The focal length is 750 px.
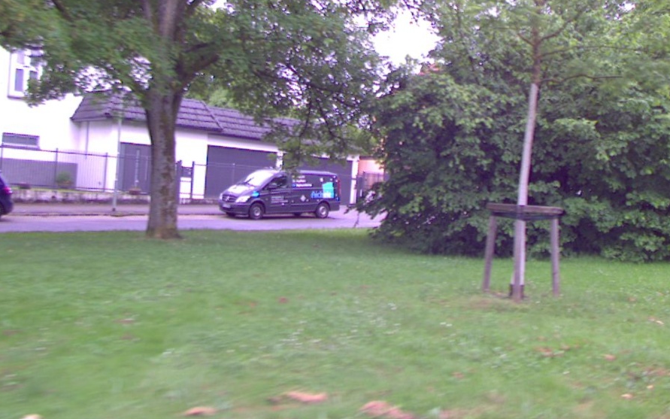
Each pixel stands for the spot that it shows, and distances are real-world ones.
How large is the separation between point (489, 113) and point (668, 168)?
140 inches

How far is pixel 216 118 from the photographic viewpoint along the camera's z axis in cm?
3509

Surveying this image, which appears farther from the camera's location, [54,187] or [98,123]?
[98,123]

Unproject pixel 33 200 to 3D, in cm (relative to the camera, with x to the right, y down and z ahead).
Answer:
(-1089, -35, 2768)

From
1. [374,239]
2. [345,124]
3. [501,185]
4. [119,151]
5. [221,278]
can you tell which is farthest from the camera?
[119,151]

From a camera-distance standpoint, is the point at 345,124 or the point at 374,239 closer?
the point at 374,239

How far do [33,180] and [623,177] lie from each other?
2708cm

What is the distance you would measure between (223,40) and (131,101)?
2756 millimetres

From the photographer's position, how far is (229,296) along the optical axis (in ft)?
25.3

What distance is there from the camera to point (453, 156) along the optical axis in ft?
55.5

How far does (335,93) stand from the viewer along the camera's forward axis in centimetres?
1891

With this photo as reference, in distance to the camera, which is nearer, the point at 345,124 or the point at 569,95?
the point at 569,95

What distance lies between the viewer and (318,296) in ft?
25.6

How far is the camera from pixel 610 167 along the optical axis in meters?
13.6

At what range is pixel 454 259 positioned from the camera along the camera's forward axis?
518 inches

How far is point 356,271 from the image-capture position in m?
10.2

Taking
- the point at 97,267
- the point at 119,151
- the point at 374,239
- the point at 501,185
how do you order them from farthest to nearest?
the point at 119,151 > the point at 374,239 > the point at 501,185 > the point at 97,267

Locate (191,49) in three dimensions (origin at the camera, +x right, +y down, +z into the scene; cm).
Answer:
(-337, -364, 1768)

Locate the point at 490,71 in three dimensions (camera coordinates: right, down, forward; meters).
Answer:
(3.54, -3.00, 16.62)

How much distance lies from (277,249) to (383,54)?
16.9 ft

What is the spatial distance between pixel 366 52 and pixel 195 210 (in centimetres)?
1663

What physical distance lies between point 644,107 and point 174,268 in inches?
353

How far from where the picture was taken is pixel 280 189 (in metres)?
28.8
